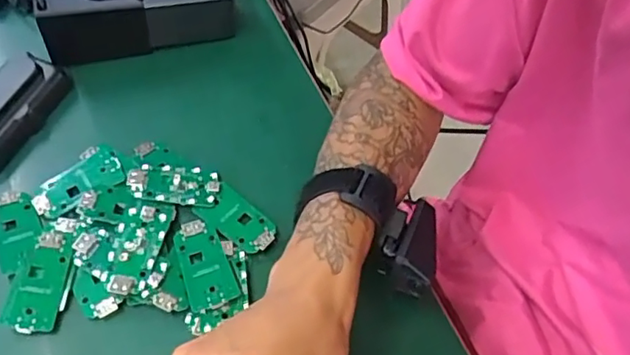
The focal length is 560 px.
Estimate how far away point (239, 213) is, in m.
0.402
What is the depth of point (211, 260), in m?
0.378
